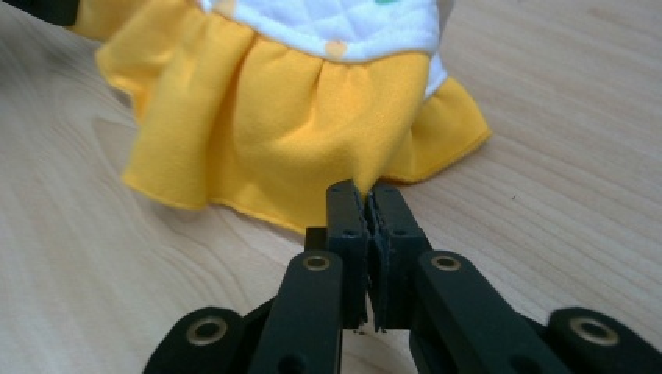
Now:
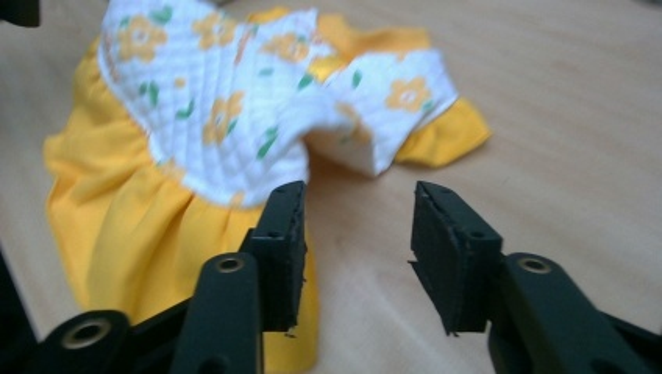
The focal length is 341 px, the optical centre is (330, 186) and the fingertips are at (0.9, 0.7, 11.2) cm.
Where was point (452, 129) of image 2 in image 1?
[435, 125]
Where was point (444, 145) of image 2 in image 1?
[424, 149]
